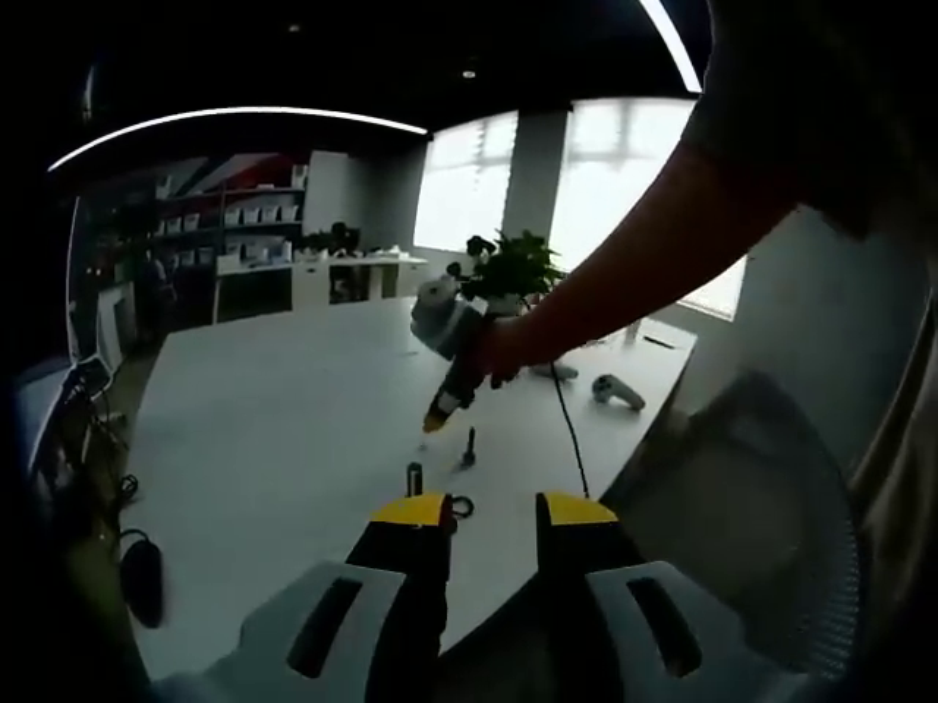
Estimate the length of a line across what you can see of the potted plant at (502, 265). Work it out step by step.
Real span ≈ 27.2 cm
Edges: (484, 239), (525, 299)
Span in the image = √((525 − 484)² + (299 − 239)²) = 73 px
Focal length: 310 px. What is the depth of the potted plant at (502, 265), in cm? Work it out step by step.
Depth = focal length × real span / span in the image = 310 × 27.2 / 73 = 115.5 cm
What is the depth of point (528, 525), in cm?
33.7
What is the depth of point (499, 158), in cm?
310.9
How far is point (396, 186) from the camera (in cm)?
453.0
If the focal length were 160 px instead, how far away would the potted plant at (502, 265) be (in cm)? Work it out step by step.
Depth = focal length × real span / span in the image = 160 × 27.2 / 73 = 59.6 cm
